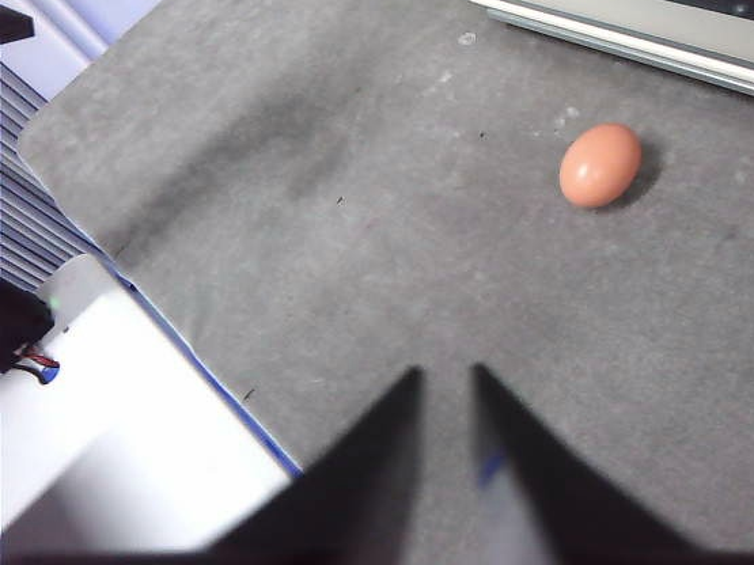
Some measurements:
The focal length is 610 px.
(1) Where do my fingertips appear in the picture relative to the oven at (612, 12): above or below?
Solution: Below
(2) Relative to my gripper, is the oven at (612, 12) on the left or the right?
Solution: Right
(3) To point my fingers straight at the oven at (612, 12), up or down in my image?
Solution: Up
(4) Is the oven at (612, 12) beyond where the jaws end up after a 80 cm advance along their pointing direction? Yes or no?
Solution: No
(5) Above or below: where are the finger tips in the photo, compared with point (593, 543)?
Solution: Above
